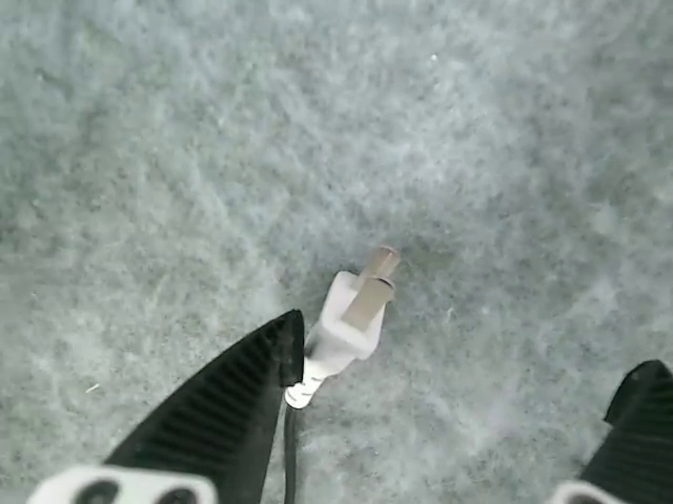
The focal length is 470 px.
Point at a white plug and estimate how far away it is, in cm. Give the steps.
Position in the image: (344, 336)
Endpoints: (319, 318), (378, 344)
Apparent size = √((378 - 319)² + (344 - 318)²) = 64 px
True size ≈ 1.6 cm
Depth = focal length × true size / apparent size = 470 × 1.6 / 64 = 11.8 cm
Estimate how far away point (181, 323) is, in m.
0.132
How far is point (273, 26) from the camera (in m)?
0.098
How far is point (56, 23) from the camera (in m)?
0.098
